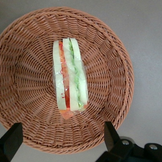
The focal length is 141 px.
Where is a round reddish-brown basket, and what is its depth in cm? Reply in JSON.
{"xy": [21, 78], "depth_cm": 31.7}
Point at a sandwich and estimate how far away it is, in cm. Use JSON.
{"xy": [70, 76], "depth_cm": 22.3}
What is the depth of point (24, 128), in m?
0.31
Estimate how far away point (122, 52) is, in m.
0.26
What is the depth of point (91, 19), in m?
0.25
